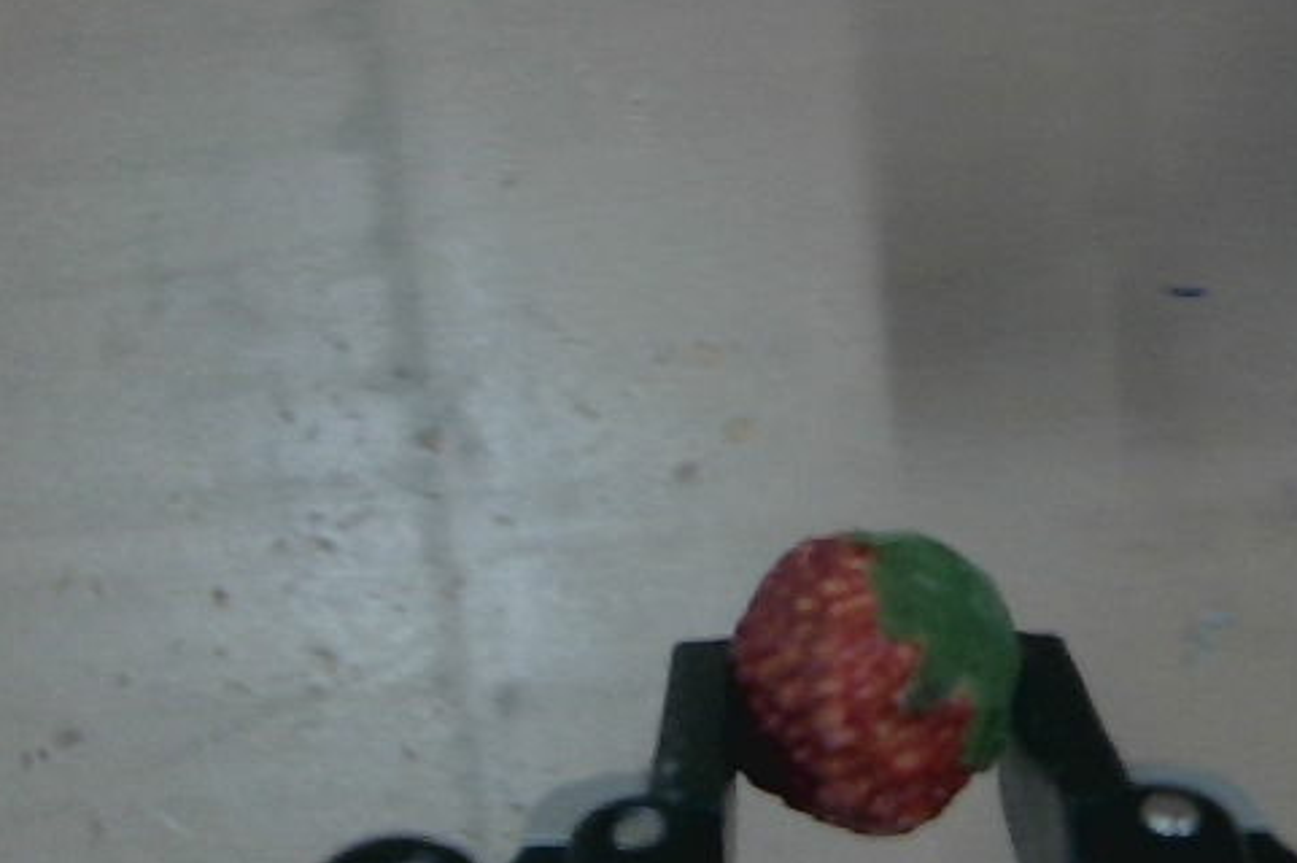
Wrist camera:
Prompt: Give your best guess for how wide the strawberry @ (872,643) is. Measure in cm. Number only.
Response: 3.1

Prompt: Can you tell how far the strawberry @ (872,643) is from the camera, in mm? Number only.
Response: 137

